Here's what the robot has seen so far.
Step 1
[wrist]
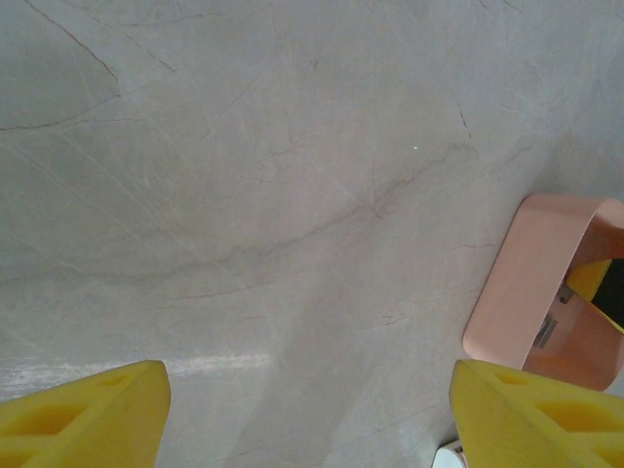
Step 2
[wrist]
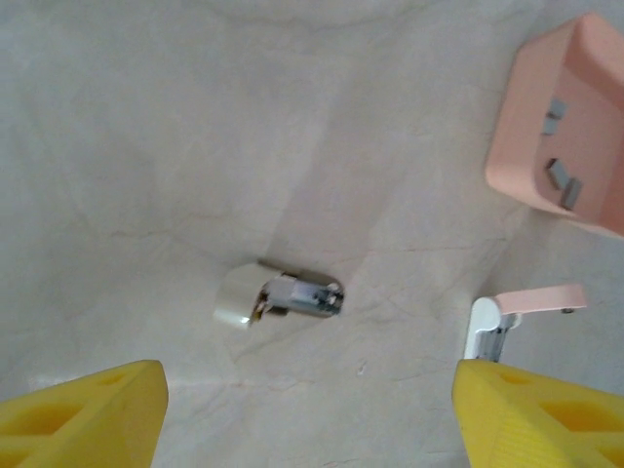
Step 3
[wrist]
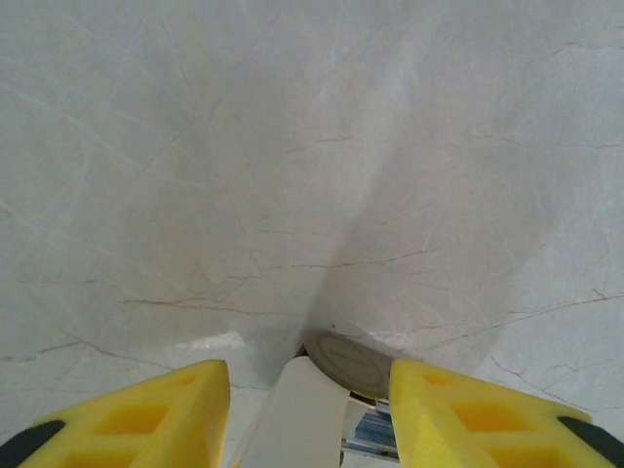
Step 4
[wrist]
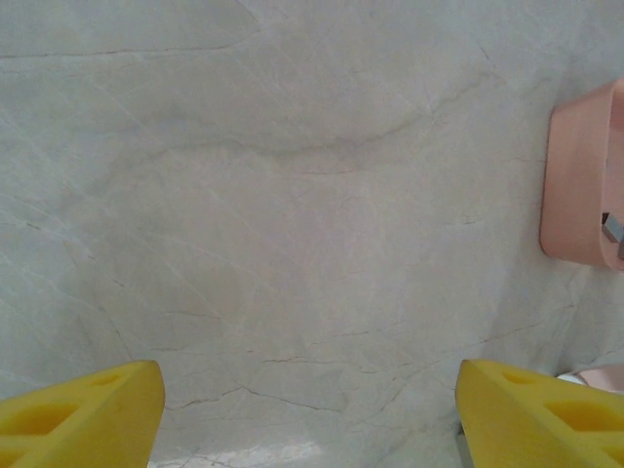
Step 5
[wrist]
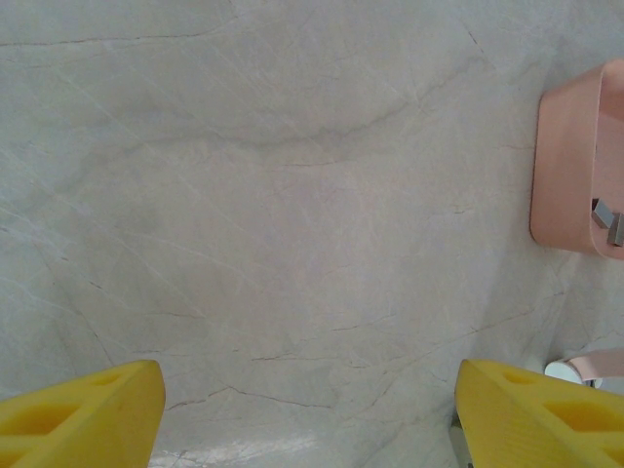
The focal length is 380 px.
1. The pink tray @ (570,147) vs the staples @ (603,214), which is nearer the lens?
The pink tray
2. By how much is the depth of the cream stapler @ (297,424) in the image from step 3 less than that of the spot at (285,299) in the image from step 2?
13.2 cm
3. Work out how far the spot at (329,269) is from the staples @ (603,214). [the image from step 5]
25.0 cm
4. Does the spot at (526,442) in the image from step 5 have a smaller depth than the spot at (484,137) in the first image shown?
Yes
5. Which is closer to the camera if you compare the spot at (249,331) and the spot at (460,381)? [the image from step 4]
The spot at (460,381)
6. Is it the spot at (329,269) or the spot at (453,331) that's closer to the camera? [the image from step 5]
The spot at (329,269)
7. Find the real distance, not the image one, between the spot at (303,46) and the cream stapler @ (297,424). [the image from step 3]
8.5 cm
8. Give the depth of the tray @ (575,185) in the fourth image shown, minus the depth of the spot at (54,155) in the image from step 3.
16.9 cm
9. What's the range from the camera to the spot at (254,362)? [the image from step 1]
17.5 cm
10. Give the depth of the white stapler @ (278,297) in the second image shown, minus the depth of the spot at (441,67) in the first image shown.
3.2 cm
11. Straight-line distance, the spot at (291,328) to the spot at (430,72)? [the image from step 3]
7.9 cm
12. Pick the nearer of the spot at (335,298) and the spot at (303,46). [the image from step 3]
The spot at (303,46)
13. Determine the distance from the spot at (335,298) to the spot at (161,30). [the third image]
8.0 cm
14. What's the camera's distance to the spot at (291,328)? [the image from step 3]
11.1 cm
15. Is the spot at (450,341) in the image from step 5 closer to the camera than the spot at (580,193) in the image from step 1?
Yes
